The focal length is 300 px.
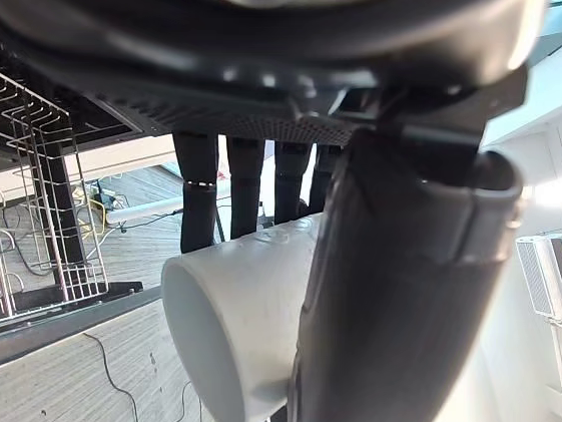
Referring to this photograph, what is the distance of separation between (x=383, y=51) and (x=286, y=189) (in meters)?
0.112

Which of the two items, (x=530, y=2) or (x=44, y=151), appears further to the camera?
(x=44, y=151)

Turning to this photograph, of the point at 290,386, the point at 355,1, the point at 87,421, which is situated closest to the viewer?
the point at 355,1

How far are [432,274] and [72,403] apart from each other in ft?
4.296

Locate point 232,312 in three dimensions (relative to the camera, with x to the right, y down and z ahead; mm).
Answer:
(-14, 30, 90)

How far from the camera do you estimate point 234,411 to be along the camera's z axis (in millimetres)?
90

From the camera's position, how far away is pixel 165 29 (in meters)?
0.044

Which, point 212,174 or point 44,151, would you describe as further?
point 44,151

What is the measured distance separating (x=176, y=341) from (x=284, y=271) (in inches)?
1.97

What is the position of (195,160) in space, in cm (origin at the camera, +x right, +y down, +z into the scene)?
(-3.6, -2.1, 13.1)

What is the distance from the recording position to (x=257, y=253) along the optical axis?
10.5 centimetres

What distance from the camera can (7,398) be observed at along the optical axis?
2.681 ft

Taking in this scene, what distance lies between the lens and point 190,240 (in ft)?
0.470

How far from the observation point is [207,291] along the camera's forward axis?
9.2cm

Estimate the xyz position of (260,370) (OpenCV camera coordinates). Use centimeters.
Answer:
(-0.6, 4.5, 8.7)

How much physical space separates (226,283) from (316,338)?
0.129 feet

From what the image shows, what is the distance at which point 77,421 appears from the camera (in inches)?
39.04

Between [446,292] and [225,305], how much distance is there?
0.200 ft

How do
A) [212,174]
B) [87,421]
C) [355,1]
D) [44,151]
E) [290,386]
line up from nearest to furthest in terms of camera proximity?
[355,1] → [290,386] → [212,174] → [44,151] → [87,421]

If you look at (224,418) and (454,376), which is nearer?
(454,376)

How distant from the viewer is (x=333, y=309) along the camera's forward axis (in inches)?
2.35

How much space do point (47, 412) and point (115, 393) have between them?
0.309 m

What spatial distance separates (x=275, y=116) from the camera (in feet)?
0.200
